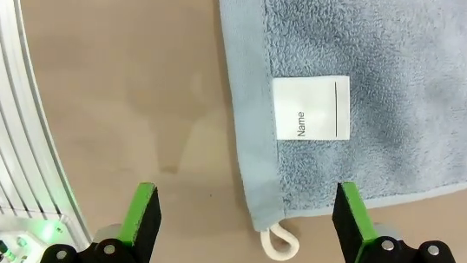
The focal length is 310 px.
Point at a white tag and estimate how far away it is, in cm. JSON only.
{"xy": [312, 104], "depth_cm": 14.2}
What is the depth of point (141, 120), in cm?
14.5
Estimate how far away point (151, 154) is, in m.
0.153
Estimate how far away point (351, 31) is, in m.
0.128
